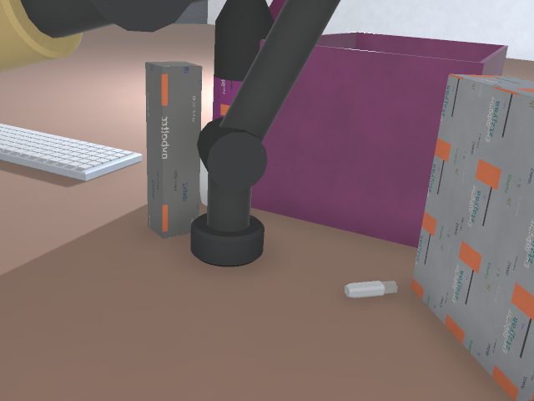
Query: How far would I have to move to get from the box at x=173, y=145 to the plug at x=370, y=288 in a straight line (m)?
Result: 0.260 m
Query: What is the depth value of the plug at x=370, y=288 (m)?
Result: 0.530 m
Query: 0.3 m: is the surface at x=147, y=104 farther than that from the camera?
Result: yes
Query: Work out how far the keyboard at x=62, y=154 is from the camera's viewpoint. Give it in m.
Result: 0.859 m
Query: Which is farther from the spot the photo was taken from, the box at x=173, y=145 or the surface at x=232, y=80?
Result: the surface at x=232, y=80
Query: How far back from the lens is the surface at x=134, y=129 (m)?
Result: 1.103 m
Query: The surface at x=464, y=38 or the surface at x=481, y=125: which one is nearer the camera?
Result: the surface at x=481, y=125
